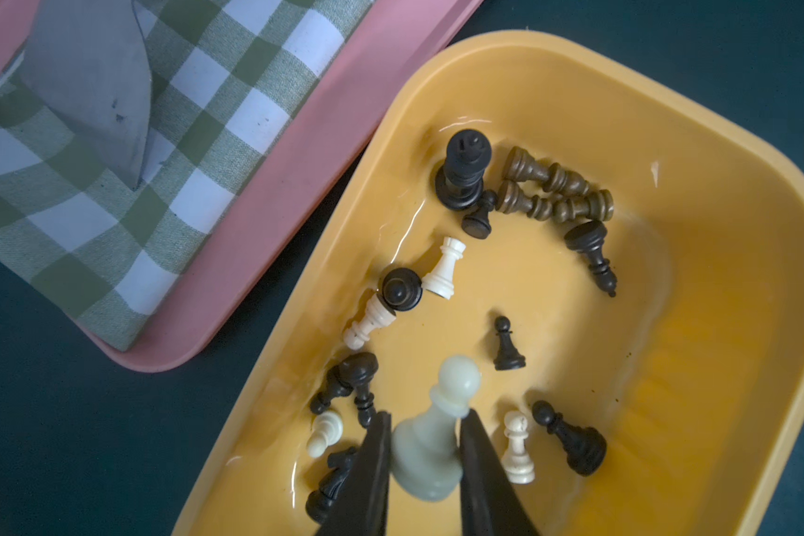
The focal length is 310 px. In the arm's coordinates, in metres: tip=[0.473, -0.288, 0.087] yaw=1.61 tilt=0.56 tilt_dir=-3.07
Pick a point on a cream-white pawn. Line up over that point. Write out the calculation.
Cream-white pawn: at (431, 450)
Where the gripper would land: (424, 434)
Offset right in the picture ≈ 0.002 m
Offset up in the picture ≈ 0.002 m
Picture right, in the arm's axes = (cos(yaw), sin(yaw)) = (cos(1.61), sin(1.61)) = (-0.039, 0.999)
Picture up, in the arm's axes = (-sin(yaw), cos(yaw)) = (-0.999, -0.039)
Move = offset right * picture right + offset up * picture up = 0.002 * (-0.039, 0.999) + 0.002 * (-0.999, -0.039) = (-0.002, 0.002) m
Target = tip + move = (0.473, -0.288) + (-0.002, 0.002) = (0.471, -0.286) m
Distance to move = sqrt((-0.002)^2 + 0.002^2) = 0.003 m
Lined up before moving (within 0.02 m)? 0.003 < 0.02, so yes
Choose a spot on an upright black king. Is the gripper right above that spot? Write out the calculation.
Upright black king: at (465, 167)
Where the gripper would land: (424, 434)
Offset right in the picture ≈ 0.015 m
Offset up in the picture ≈ 0.085 m
Picture right, in the arm's axes = (cos(yaw), sin(yaw)) = (cos(1.61), sin(1.61)) = (-0.039, 0.999)
Picture up, in the arm's axes = (-sin(yaw), cos(yaw)) = (-0.999, -0.039)
Move = offset right * picture right + offset up * picture up = 0.015 * (-0.039, 0.999) + 0.085 * (-0.999, -0.039) = (-0.086, 0.012) m
Target = tip + move = (0.473, -0.288) + (-0.086, 0.012) = (0.387, -0.276) m
Distance to move = sqrt((-0.086)^2 + 0.012^2) = 0.087 m
Lined up (within 0.02 m)? 0.087 >= 0.02, so no
